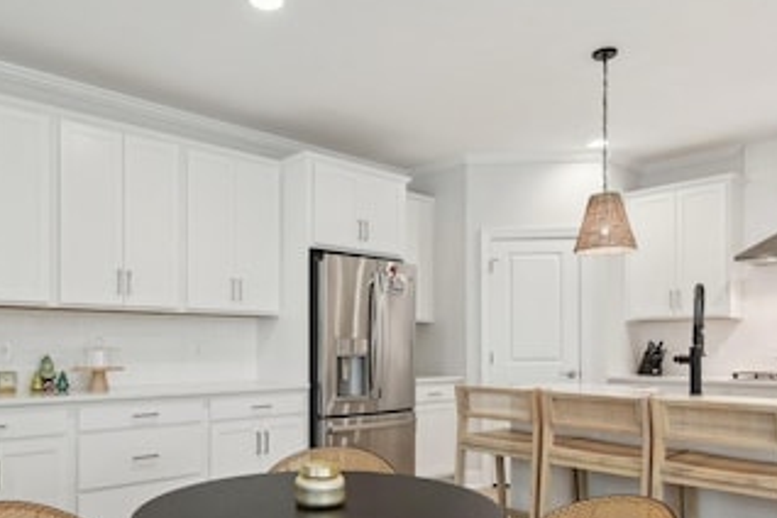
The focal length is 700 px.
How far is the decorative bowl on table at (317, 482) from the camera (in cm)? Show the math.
Opposite edges: (294, 485), (346, 485)
True size: about 13.4 cm
Apparent size = 346 - 294 = 52 px
Distance = focal length * true size / apparent size = 700 * 13.4 / 52 = 180.4 cm
